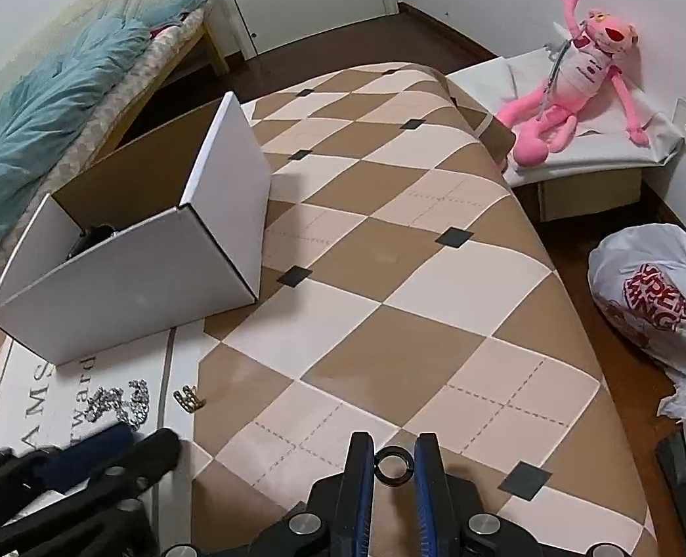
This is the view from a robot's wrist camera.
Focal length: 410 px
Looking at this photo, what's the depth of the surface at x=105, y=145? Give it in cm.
80.6
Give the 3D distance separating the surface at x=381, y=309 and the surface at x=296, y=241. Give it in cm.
7.3
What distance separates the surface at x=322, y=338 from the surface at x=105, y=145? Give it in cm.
91.1
